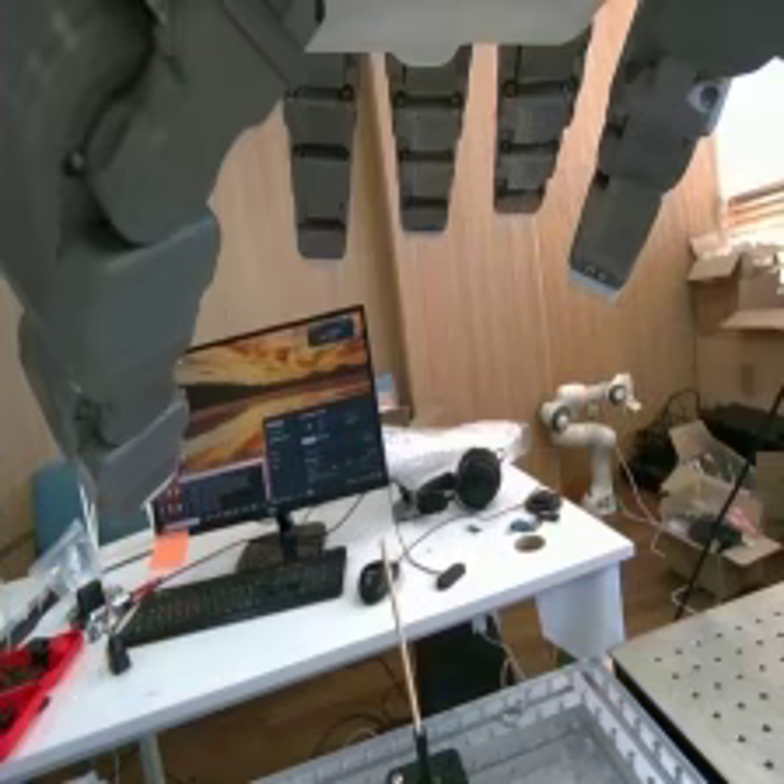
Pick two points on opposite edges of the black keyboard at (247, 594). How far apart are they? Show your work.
Actual size ≈ 43.4 cm
Edges: (127, 623), (345, 571)
Size in pixels = √((345 - 127)² + (623 - 571)²) = 224 px
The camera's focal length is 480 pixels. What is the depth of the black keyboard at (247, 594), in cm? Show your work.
Distance = focal length · actual size / size in pixels = 480 · 43.4 / 224 = 93.0 cm
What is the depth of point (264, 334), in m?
1.103
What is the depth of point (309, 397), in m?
1.101
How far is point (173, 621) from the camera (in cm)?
90.4
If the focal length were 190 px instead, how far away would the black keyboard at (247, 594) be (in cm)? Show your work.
Distance = focal length · actual size / size in pixels = 190 · 43.4 / 224 = 36.8 cm
